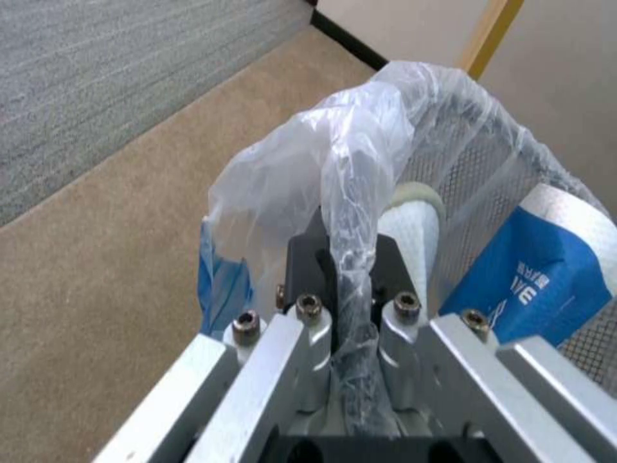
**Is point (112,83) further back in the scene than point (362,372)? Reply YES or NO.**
YES

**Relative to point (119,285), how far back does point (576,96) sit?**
roughly 0.582 m

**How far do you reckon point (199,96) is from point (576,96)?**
roughly 1.235 m

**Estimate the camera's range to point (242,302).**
roughly 0.188 m

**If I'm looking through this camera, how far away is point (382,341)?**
roughly 0.097 m

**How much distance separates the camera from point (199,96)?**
roughly 0.830 m

